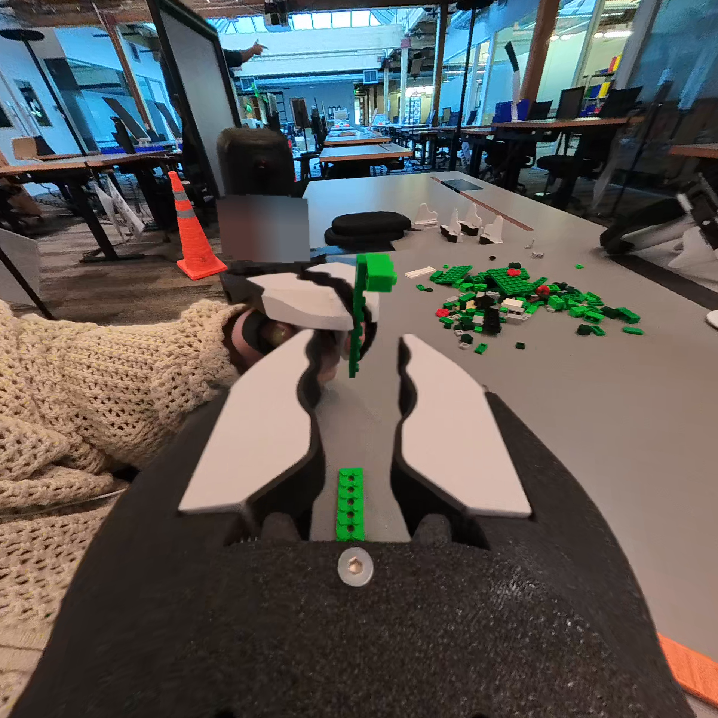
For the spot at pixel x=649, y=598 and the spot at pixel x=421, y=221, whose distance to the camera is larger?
the spot at pixel x=421, y=221

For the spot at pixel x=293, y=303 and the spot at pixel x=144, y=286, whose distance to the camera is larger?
the spot at pixel x=144, y=286

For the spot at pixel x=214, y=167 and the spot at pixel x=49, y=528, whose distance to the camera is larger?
the spot at pixel x=214, y=167

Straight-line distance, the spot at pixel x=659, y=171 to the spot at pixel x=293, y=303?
about 555.4 cm

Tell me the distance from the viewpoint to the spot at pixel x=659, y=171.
about 365.4 cm

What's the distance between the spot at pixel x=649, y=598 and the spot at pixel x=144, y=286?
about 286.1 cm

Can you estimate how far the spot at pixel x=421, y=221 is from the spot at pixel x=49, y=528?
about 78.9 cm

